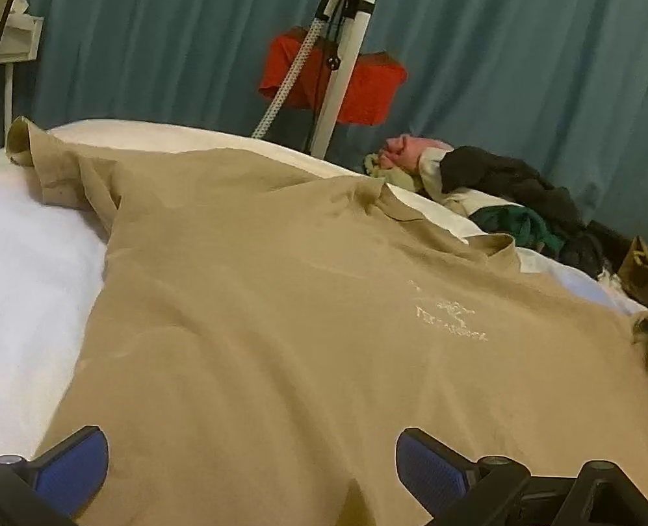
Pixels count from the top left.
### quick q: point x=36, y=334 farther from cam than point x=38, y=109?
nope

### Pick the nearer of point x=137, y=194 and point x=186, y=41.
point x=137, y=194

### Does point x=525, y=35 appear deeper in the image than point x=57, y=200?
yep

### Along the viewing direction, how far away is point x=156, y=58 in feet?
5.0 feet

